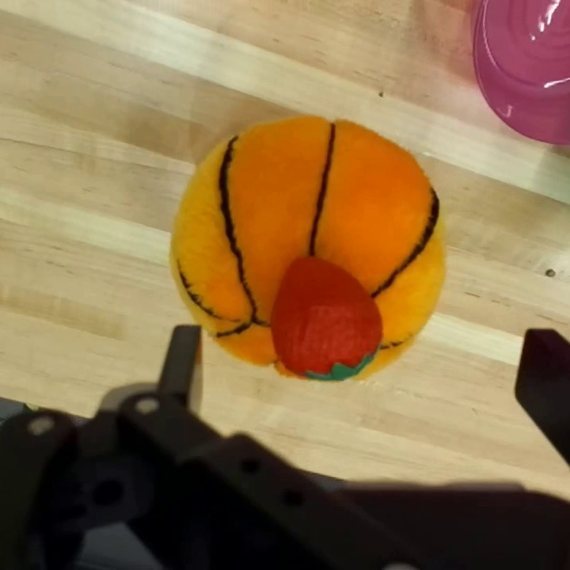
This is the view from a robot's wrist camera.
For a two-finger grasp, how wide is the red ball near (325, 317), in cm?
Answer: Probably around 4.2 centimeters.
